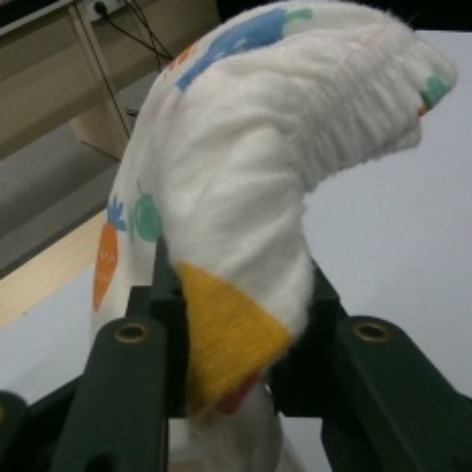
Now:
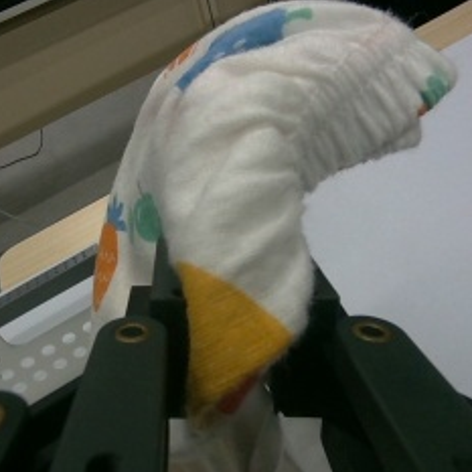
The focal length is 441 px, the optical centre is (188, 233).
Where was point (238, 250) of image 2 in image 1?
moved
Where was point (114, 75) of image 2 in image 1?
[9, 139]
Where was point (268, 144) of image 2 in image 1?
moved
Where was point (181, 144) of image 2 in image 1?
moved
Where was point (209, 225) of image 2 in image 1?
moved
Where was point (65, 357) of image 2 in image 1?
out of view
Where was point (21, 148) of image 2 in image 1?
out of view
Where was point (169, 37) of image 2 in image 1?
[62, 96]
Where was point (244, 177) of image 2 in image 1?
moved
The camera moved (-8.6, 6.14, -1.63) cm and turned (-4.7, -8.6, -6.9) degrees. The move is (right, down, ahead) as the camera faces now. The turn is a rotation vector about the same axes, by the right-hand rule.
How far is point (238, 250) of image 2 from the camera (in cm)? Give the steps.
In image 1: it moved, so can't triangulate
Estimated depth ≈ 7.4 cm
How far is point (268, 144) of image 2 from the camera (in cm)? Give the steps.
In image 1: it moved, so can't triangulate
Estimated depth ≈ 7.5 cm
